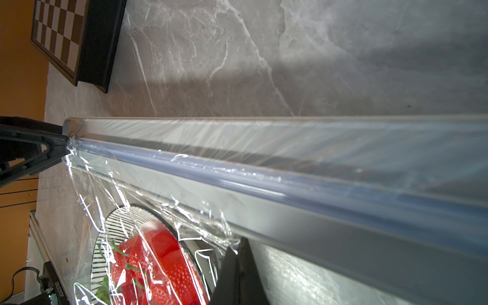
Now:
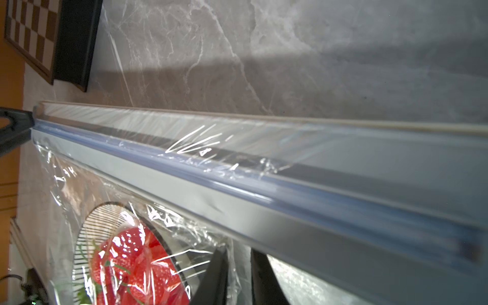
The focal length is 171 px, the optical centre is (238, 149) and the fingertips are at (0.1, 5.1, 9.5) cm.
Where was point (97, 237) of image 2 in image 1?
[116, 237]
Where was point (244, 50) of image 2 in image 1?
[272, 54]
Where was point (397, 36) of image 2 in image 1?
[449, 40]
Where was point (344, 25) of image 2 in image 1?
[385, 28]
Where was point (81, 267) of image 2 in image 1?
[99, 266]
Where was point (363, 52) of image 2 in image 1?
[407, 57]
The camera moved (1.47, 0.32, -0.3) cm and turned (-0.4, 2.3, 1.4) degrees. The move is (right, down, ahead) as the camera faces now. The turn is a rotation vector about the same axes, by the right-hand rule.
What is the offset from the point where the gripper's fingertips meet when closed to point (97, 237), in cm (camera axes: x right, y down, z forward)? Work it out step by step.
Match in image 1: (116, 237)
Lens distortion: small
Corrected for the turn = (116, 237) rotated by (0.4, -2.3, -1.4) degrees = (108, 241)
Parallax in x = 108 - 97 = 11 px
Pixels from centre = 108 - 238 = -130 px
Depth = (focal length · move right - pixels from centre · move ahead) / parallax = (171 · 1.47 - (-130) · (-0.3)) / 11 = (251.37 - 39) / 11 = 212.37 / 11 = 19.3 cm
Right of the camera ≈ -15.9 cm
Down from the camera ≈ 9.4 cm
From the fingertips = (right, down, depth) - fingertips = (-15.9, 9.4, 19.3) - (0.1, 5.1, 9.5) = (-16.0, 4.3, 9.8) cm
Between the fingers? no
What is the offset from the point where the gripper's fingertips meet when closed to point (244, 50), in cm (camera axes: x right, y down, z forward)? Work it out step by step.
Match in image 1: (272, 54)
Lens distortion: small
Corrected for the turn = (272, 54) rotated by (0.4, -2.3, -1.4) degrees = (263, 52)
Parallax in x = 263 - 244 = 19 px
Pixels from centre = 263 - 238 = 25 px
Depth = (focal length · move right - pixels from centre · move ahead) / parallax = (171 · 1.47 - 25 · (-0.3)) / 19 = (251.37 - (-7.5)) / 19 = 258.87 / 19 = 13.6 cm
Right of the camera ≈ 0.5 cm
Down from the camera ≈ -7.3 cm
From the fingertips = (right, down, depth) - fingertips = (0.5, -7.3, 13.6) - (0.1, 5.1, 9.5) = (0.4, -12.4, 4.1) cm
Between the fingers? no
